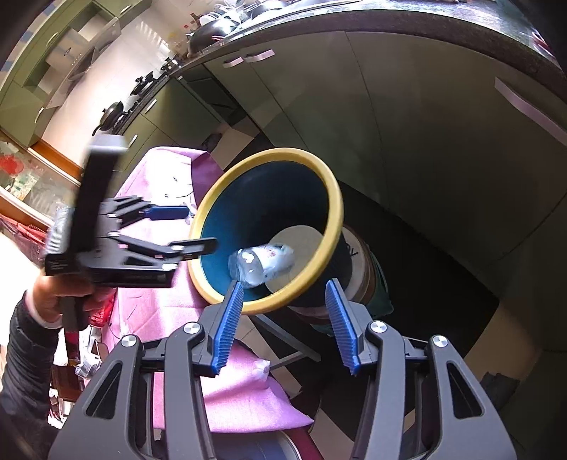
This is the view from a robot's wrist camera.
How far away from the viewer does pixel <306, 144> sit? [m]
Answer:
0.894 m
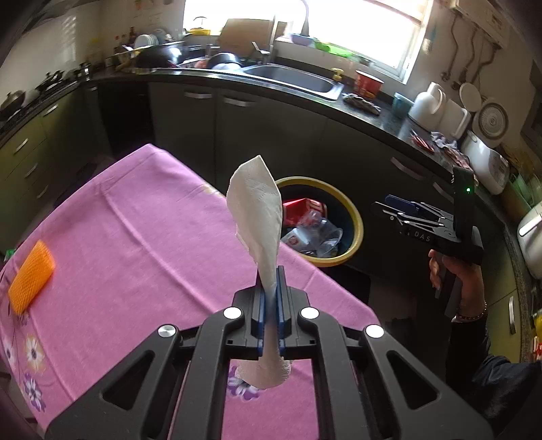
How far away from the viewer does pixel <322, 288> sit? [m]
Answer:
0.280 m
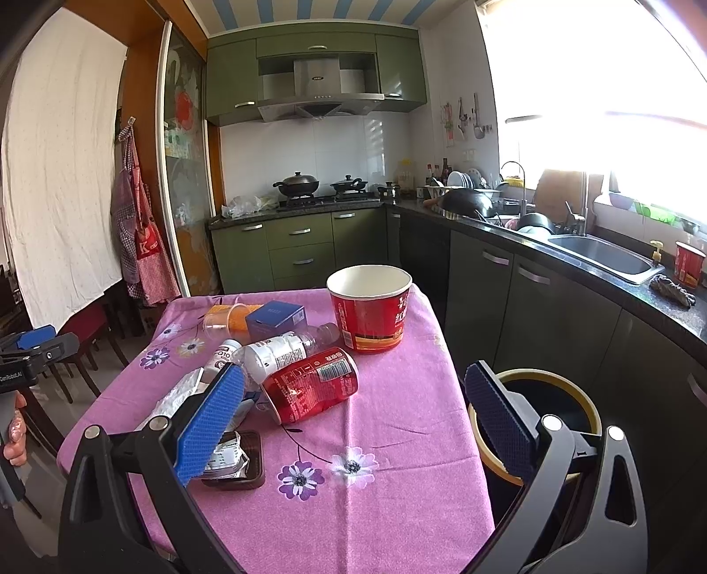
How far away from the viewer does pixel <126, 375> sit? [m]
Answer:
0.374 m
